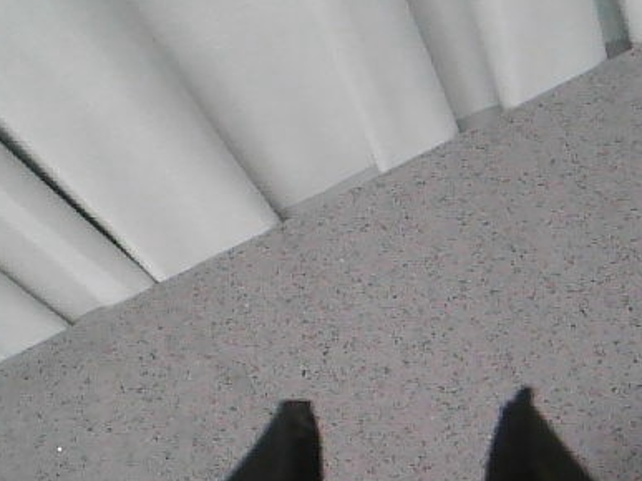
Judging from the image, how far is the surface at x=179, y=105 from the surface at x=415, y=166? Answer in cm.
18.8
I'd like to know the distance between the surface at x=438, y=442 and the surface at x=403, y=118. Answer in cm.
23.6
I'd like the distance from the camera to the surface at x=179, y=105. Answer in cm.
54.4
